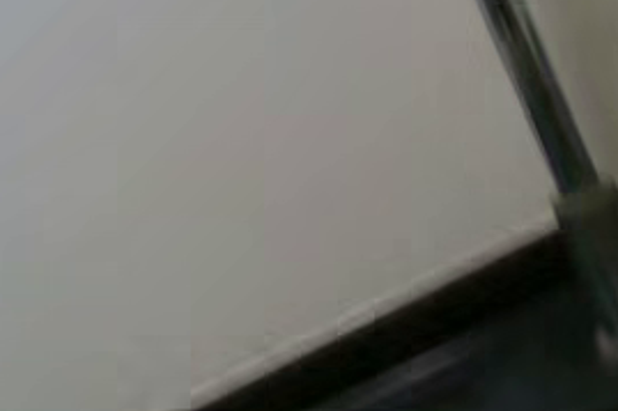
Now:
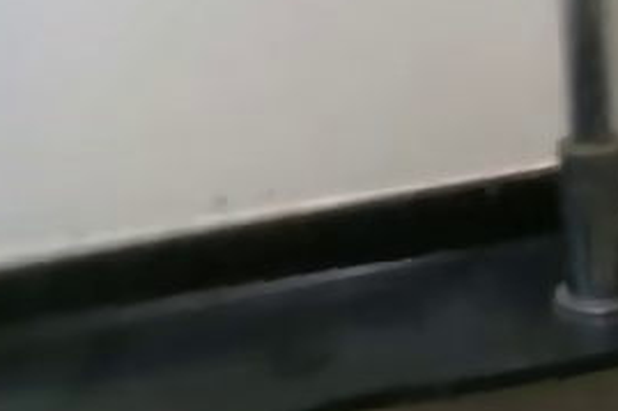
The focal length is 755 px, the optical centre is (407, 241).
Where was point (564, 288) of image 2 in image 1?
[601, 332]
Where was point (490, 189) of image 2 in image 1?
[507, 258]
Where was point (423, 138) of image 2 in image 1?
[430, 229]
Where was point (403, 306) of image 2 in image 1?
[456, 395]
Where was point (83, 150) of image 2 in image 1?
[123, 335]
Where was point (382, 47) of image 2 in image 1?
[365, 158]
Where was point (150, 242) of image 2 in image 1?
[205, 402]
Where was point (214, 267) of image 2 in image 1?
[271, 408]
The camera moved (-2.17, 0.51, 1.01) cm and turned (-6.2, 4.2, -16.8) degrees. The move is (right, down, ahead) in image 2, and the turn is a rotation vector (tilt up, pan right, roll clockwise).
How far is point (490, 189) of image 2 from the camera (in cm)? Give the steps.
In image 1: (507, 258)
Lens distortion: small
Without the rotation = (507, 258) rotated by (6.2, -4.2, 16.8) degrees = (455, 197)
Disparity in x = 455 - 490 = -35 px
Pixels from centre = 455 - 407 = 48 px
Depth = (focal length * move right - pixels from centre * move ahead) / disparity = (755 * (-2.17) - 48 * 1.01) / (-35) = (-1638.35 - 48.48) / (-35) = -1686.83 / (-35) = 48.2 cm
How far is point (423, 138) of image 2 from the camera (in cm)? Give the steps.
In image 1: (430, 229)
Lens distortion: small
Without the rotation = (430, 229) rotated by (6.2, -4.2, 16.8) degrees = (390, 147)
Disparity in x = 390 - 423 = -33 px
Pixels from centre = 390 - 407 = -17 px
Depth = (focal length * move right - pixels from centre * move ahead) / disparity = (755 * (-2.17) - (-17) * 1.01) / (-33) = (-1638.35 - (-17.17)) / (-33) = -1621.18 / (-33) = 49.1 cm
